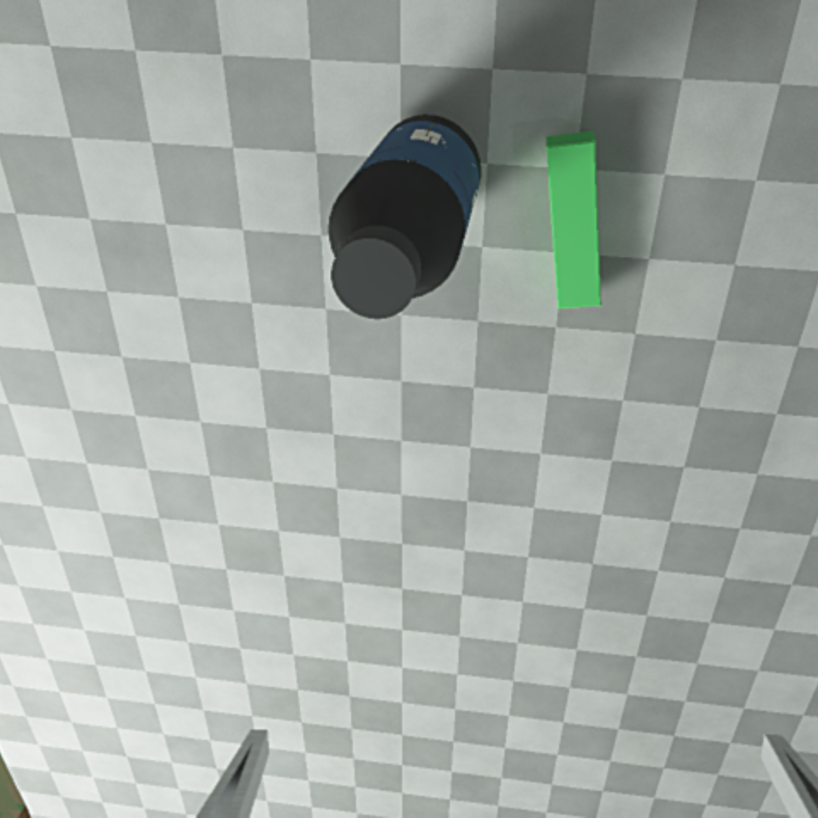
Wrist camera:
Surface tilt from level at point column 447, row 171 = 90°
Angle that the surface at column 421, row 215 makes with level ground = 64°
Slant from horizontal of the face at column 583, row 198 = 0°
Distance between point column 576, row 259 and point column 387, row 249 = 14.5 centimeters
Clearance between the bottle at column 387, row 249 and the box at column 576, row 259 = 3.3 centimeters
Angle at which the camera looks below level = 56°
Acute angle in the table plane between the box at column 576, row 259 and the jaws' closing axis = 82°
